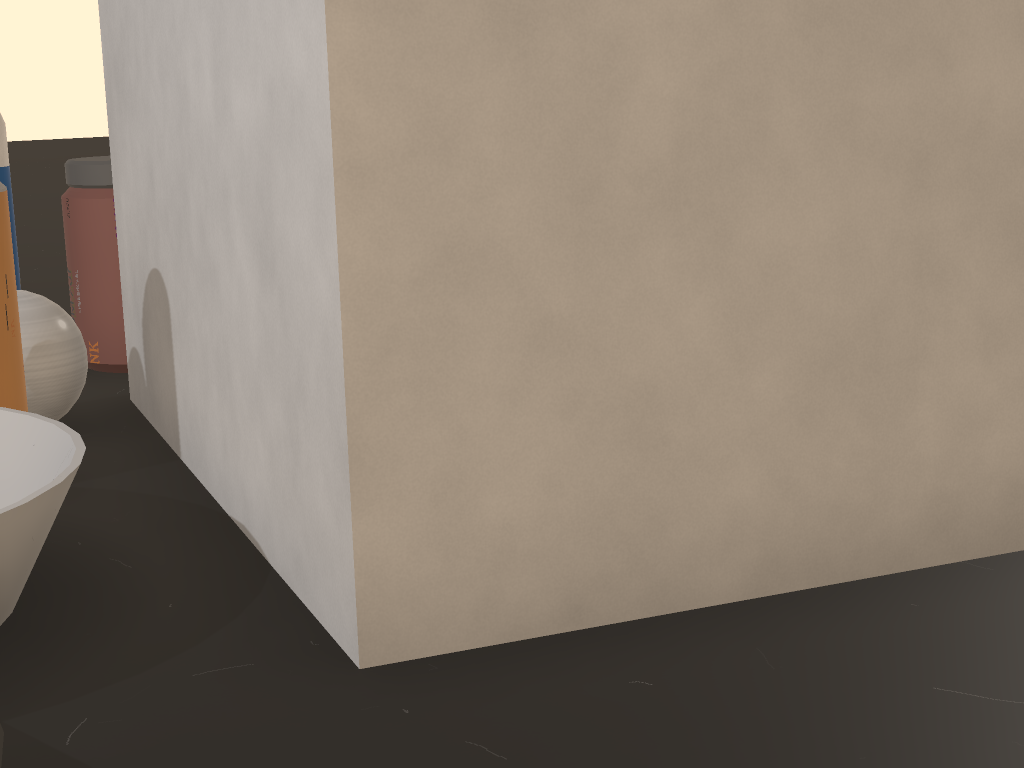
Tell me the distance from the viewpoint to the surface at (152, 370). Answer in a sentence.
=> I'd say 689 mm.
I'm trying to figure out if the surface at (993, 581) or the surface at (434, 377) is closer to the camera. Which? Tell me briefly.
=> The surface at (434, 377).
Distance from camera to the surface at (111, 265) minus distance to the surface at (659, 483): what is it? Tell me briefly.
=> Estimated 392 mm.
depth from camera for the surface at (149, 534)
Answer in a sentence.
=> The camera is 533 mm from the surface at (149, 534).
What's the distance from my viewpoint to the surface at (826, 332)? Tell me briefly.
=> Close to 443 mm.
